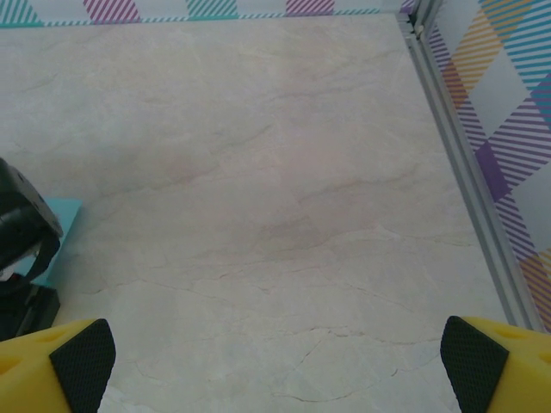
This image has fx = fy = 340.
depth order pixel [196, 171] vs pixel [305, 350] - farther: Pixel [196, 171].
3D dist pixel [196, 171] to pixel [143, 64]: 23 centimetres.
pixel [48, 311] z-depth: 32 centimetres.
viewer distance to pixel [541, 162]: 41 centimetres.
